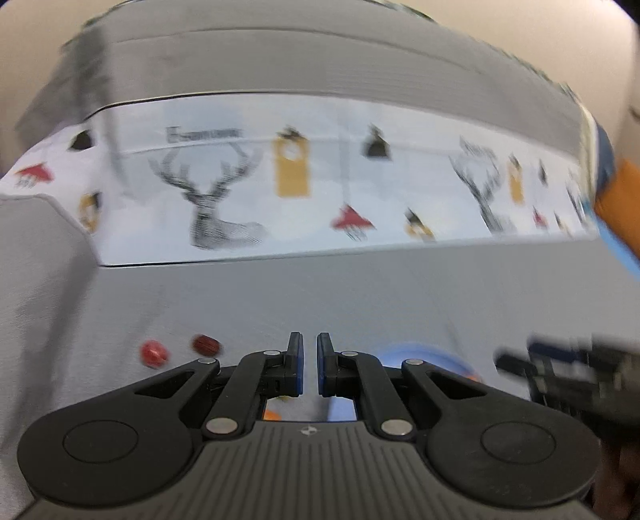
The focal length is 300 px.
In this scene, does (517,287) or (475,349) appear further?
(517,287)

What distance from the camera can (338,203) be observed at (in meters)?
0.536

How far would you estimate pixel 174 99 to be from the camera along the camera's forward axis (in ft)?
1.347

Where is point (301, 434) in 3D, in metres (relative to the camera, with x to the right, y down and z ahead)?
(-0.002, 0.037, 0.059)

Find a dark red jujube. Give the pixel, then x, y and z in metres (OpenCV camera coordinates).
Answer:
(206,345), at (-0.117, 0.084, 0.306)

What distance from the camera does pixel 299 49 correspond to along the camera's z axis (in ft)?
1.426

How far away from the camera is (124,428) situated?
0.169 ft

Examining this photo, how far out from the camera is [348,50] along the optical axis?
0.457 meters

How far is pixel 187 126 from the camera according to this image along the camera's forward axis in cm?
44.0

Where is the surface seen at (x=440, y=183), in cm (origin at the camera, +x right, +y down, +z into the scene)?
(28.0, -18.5, 59.3)

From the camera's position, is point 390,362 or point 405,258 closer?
point 390,362

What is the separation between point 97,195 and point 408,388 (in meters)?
0.487

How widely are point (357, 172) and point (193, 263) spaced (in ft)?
1.108

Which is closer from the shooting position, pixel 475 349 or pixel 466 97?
pixel 475 349

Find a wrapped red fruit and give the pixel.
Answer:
[155, 353]

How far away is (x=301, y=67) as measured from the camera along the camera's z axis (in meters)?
0.453

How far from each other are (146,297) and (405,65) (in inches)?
24.95

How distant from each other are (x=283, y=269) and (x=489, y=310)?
13.04 inches

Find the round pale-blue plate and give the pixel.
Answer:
[424,354]

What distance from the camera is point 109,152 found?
404 mm

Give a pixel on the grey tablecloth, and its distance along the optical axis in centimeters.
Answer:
[360, 296], 41.2 centimeters
